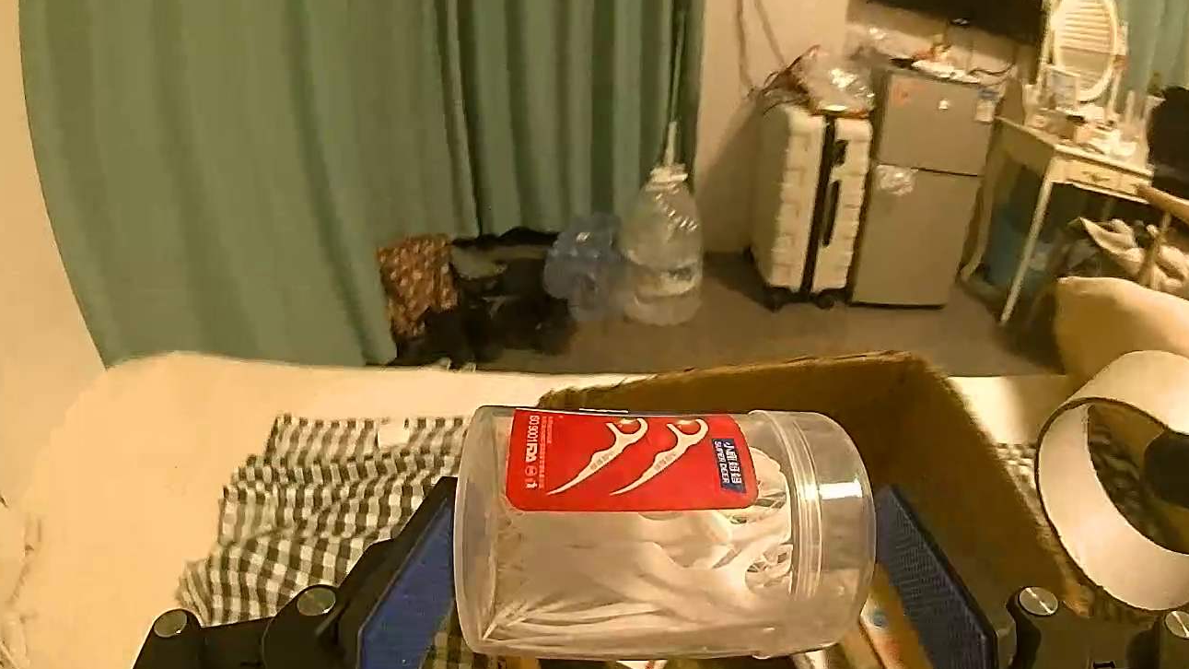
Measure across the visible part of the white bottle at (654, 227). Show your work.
Real span ~ 22.5 cm
Opposite edges: (621, 231), (699, 223)
Apparent span = sqrt((699 - 621)**2 + (231 - 223)**2) = 78 px
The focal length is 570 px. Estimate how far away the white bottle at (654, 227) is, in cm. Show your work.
Distance from the camera = focal length * real span / apparent span = 570 * 22.5 / 78 = 164.4 cm
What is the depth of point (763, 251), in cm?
184.6
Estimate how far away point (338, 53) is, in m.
1.051
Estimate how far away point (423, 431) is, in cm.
46.3
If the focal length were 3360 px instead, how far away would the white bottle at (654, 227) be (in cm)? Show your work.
Distance from the camera = focal length * real span / apparent span = 3360 * 22.5 / 78 = 969.2 cm
